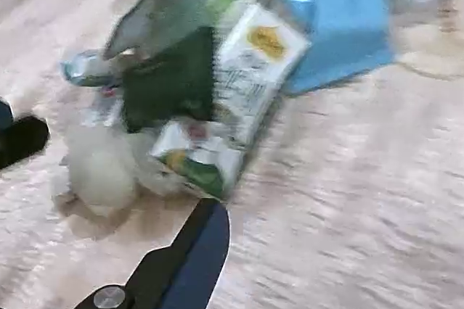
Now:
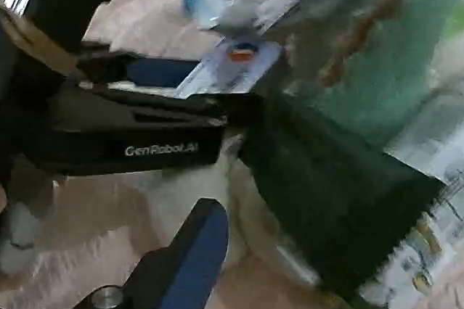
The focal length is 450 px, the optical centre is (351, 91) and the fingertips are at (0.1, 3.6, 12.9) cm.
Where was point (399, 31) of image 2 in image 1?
[173, 11]
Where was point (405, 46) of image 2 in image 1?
[180, 17]
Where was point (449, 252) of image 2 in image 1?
[247, 117]
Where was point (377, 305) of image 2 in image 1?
[207, 164]
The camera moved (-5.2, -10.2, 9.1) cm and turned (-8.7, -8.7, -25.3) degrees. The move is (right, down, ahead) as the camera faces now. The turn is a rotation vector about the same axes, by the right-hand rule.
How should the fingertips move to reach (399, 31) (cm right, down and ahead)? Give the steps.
In image 1: (173, 11)
Lens distortion: too large to triangulate
Depth by eye ≈ 16.4 cm
Right of the camera = (x - centre x) · depth / focal length = (399 - 351) · 16.4 / 450 = 1.7 cm
Down from the camera = (y - centre y) · depth / focal length = (31 - 91) · 16.4 / 450 = -2.2 cm
From the fingertips = (right, down, depth) - fingertips = (1.7, -2.2, 16.4) - (0.1, 3.6, 12.9) = (1.6, -5.8, 3.5) cm
Would the fingertips close on that exact spot? no
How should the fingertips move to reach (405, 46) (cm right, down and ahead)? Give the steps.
In image 1: (180, 17)
Lens distortion: too large to triangulate
Depth by eye ≈ 16.5 cm
Right of the camera = (x - centre x) · depth / focal length = (405 - 351) · 16.5 / 450 = 2.0 cm
Down from the camera = (y - centre y) · depth / focal length = (46 - 91) · 16.5 / 450 = -1.6 cm
From the fingertips = (right, down, depth) - fingertips = (2.0, -1.6, 16.5) - (0.1, 3.6, 12.9) = (1.9, -5.2, 3.6) cm
Would the fingertips close on that exact spot? no
